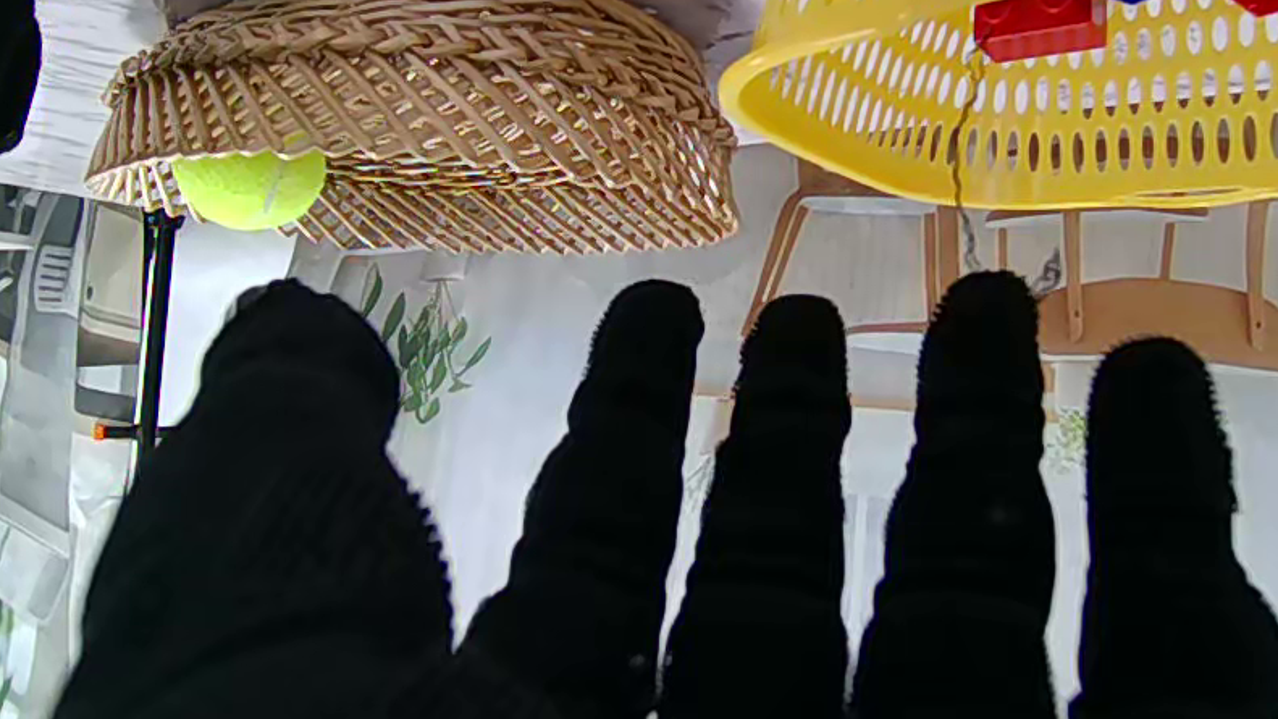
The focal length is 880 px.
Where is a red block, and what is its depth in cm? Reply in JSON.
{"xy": [1041, 25], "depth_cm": 23.7}
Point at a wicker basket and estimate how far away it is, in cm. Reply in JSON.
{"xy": [495, 97], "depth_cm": 27.2}
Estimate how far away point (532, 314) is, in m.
0.90
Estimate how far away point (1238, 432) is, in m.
0.59
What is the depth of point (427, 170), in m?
0.52
